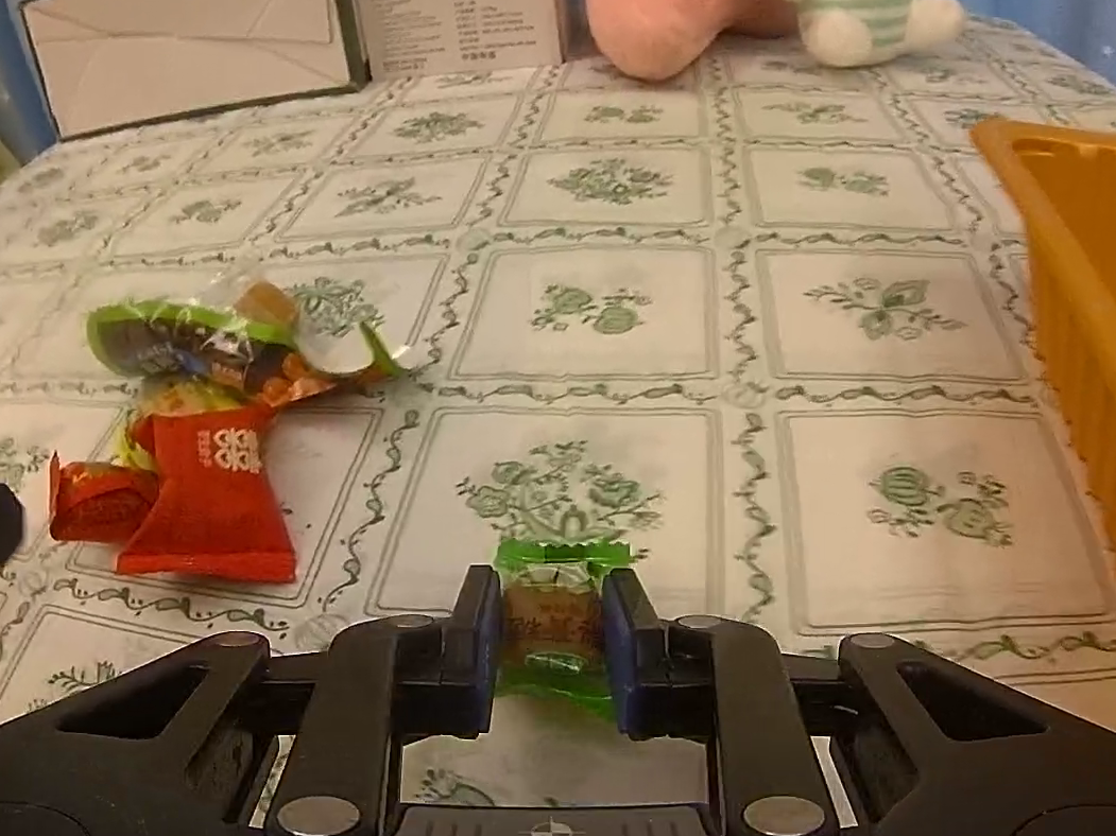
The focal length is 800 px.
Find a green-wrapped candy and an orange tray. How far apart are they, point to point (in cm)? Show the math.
Green-wrapped candy: at (558, 625), depth: about 13.1 cm
Orange tray: at (1115, 343), depth: about 13.1 cm
Gap across the image: about 12.3 cm
Depth gap = 13.1 - 13.1 = 0.0 cm
Straight-line distance = sqrt(gap across the image^2 + depth gap^2) = sqrt(12.3^2 + 0.0^2) = 12.3 cm
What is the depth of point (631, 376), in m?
0.24
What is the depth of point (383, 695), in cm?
7.8
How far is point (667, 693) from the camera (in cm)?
9.1
